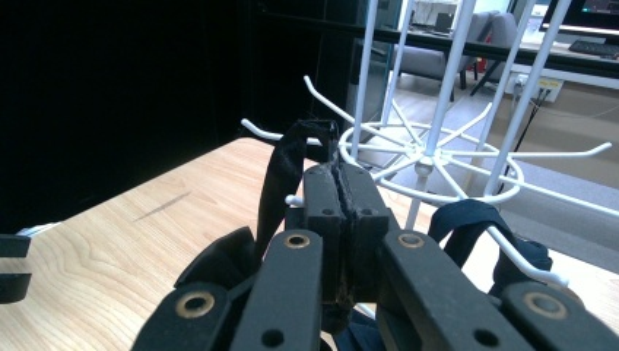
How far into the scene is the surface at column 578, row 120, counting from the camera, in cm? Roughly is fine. roughly 115cm
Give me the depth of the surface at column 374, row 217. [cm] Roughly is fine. roughly 8cm
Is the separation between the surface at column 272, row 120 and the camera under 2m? yep
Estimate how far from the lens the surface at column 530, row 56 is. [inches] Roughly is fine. roughly 35in
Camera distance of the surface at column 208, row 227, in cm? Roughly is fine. roughly 41cm
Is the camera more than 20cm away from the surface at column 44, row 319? yep
